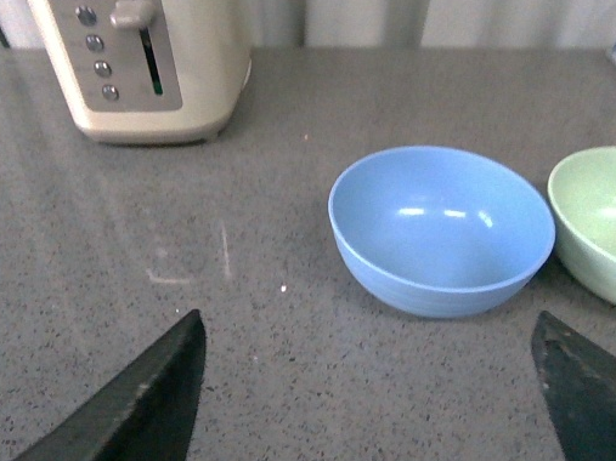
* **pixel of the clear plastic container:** Not found.
* **the spot at (405, 10)/the blue bowl at (441, 231) farther from lens:** The spot at (405, 10).
* **depth reading for the cream toaster at (129, 30):** 368mm.
